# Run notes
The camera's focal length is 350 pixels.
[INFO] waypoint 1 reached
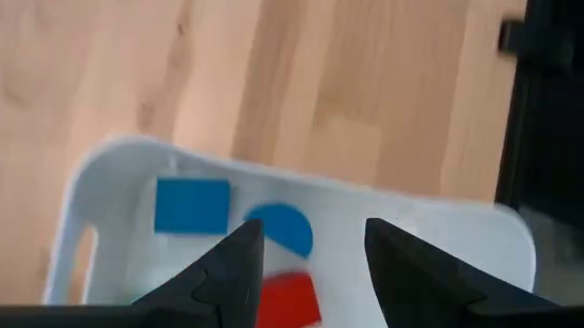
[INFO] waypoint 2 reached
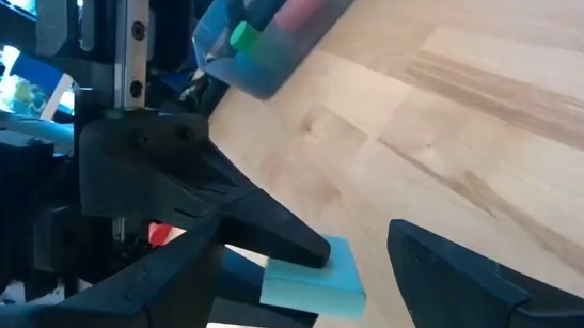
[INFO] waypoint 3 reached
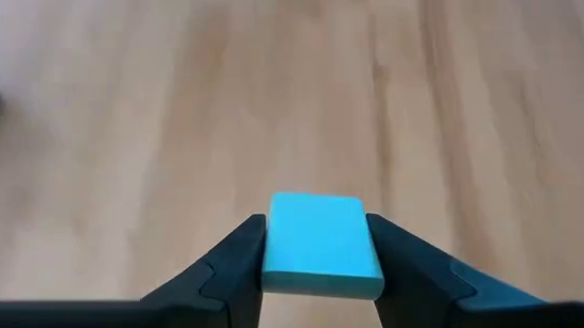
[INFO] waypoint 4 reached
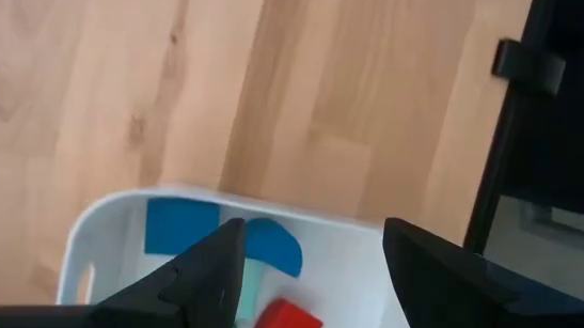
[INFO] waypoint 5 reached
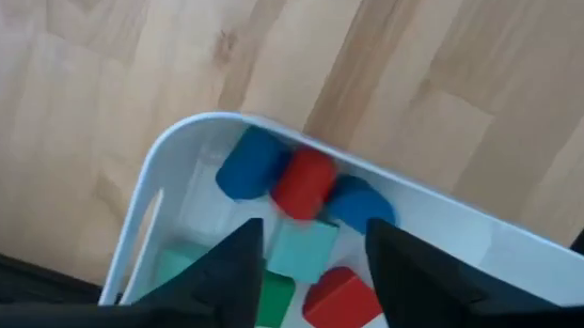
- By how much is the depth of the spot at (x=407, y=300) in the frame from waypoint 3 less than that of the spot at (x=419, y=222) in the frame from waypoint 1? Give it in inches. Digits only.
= 6.2
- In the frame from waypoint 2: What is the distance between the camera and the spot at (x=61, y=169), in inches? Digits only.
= 4.6
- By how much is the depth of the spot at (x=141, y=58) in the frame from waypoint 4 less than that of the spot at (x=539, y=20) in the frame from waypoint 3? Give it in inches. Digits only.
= 5.5
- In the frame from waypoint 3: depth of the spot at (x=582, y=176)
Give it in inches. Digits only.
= 10.3
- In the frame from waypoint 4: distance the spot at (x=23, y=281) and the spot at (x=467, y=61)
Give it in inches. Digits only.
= 12.4
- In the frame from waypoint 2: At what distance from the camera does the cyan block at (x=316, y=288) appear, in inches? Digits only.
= 3.9
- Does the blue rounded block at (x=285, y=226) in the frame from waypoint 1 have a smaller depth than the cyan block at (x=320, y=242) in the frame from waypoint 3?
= No.
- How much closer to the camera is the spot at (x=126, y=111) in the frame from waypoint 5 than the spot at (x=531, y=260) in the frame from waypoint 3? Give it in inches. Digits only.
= 2.3
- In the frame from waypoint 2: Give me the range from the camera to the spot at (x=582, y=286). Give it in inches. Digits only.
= 5.7
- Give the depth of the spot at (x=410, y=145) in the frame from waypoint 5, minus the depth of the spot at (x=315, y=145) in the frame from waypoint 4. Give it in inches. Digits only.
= -1.2
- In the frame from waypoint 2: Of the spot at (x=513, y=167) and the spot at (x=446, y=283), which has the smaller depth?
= spot at (x=446, y=283)
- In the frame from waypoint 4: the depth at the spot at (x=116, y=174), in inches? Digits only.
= 7.8
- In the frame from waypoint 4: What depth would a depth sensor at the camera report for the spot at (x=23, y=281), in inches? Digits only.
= 7.5
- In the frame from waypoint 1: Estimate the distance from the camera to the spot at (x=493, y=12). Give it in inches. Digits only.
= 9.9
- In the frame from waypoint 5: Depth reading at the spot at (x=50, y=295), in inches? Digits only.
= 7.2
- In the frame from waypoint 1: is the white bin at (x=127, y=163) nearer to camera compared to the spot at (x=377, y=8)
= Yes.
